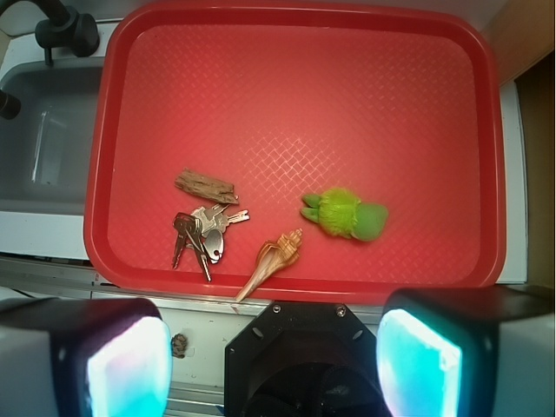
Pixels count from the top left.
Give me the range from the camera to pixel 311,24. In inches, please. approximately 12.0 inches
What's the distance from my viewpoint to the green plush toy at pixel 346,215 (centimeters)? approximately 26.3 centimeters
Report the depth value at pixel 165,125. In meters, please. approximately 0.300 meters
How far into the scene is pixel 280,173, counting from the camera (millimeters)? approximately 291 millimeters
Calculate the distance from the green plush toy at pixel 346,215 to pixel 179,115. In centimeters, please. approximately 19.9 centimeters
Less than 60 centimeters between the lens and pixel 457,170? yes
